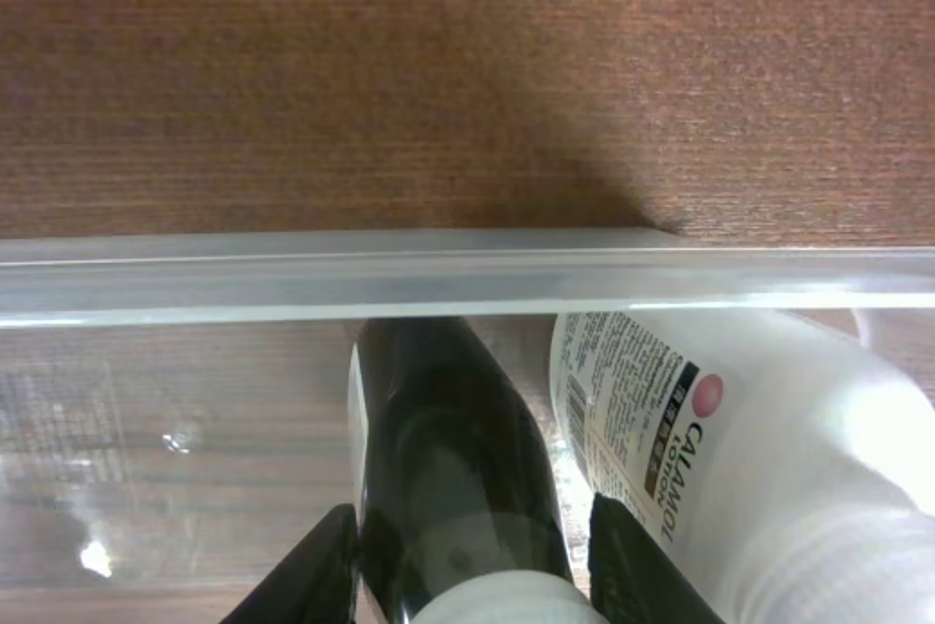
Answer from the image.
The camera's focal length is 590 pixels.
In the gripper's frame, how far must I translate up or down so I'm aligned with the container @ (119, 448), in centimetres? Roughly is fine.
4 centimetres down
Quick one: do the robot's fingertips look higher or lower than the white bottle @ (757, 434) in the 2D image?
Lower
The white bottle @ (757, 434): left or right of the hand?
Right
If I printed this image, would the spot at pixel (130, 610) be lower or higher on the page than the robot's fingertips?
Lower
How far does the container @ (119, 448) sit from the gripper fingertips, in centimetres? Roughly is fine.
13 centimetres
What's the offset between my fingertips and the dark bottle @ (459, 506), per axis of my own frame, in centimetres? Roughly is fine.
0 centimetres to the right; 1 centimetre up; 1 centimetre back
